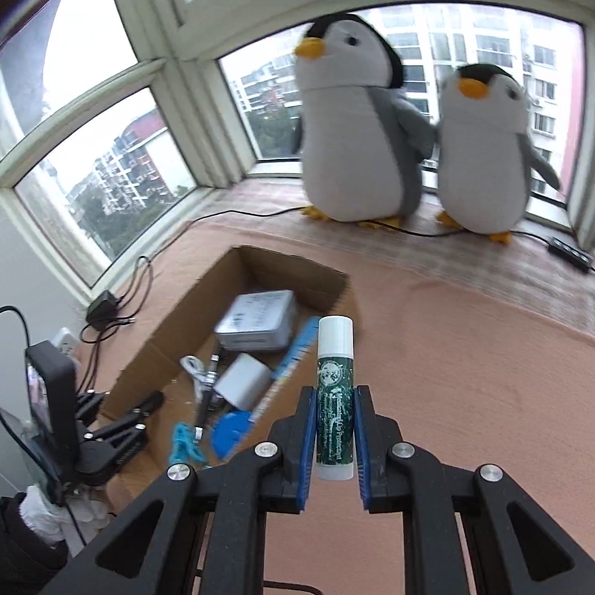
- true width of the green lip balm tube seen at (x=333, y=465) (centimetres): 1.4
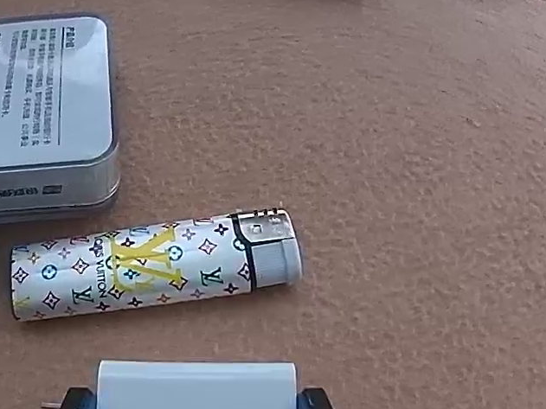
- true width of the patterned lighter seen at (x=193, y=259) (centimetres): 2.3
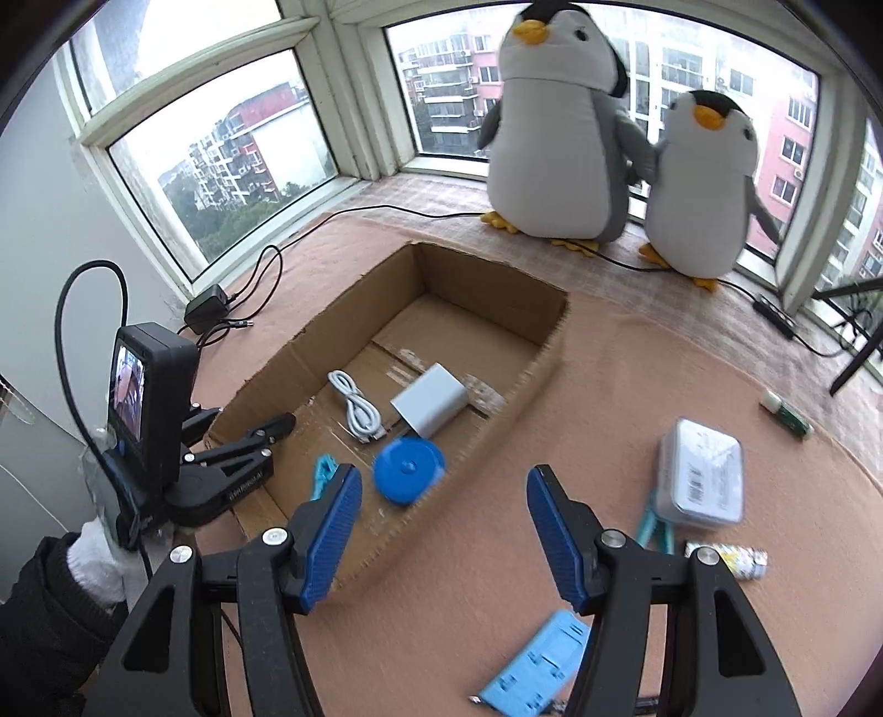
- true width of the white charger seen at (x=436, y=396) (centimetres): 4.7
